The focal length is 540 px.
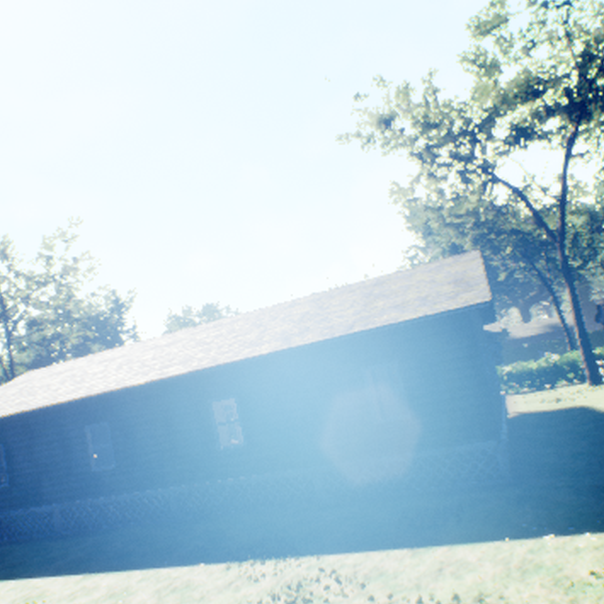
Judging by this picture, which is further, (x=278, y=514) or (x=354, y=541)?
(x=278, y=514)

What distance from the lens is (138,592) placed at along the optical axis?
1073 cm

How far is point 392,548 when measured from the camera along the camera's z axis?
1055cm

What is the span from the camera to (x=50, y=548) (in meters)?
16.6

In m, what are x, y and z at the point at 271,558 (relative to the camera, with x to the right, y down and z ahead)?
(-0.68, 5.49, 11.33)

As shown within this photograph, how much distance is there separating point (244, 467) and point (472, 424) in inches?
265

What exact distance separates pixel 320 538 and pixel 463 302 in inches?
258

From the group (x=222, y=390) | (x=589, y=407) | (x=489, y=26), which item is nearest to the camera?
(x=222, y=390)

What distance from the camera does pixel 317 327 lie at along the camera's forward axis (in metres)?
15.9

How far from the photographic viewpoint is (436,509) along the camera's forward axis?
494 inches

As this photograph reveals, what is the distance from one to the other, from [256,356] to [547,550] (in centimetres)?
838

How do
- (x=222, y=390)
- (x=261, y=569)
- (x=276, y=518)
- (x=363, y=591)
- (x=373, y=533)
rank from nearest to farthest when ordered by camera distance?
(x=363, y=591) → (x=261, y=569) → (x=373, y=533) → (x=276, y=518) → (x=222, y=390)

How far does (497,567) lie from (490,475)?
6.64 metres

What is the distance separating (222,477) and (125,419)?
4012 mm

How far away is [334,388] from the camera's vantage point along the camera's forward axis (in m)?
15.5

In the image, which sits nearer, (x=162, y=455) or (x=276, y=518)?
(x=276, y=518)

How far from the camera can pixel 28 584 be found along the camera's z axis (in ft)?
42.4

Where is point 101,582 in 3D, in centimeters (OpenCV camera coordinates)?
(-459, 643, 1192)

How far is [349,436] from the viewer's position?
15.3m

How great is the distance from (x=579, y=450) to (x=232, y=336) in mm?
11152

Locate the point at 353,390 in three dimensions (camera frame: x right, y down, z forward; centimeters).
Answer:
(139, 255, 1533)

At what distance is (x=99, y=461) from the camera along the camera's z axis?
91.6ft

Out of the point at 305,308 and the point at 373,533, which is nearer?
the point at 373,533
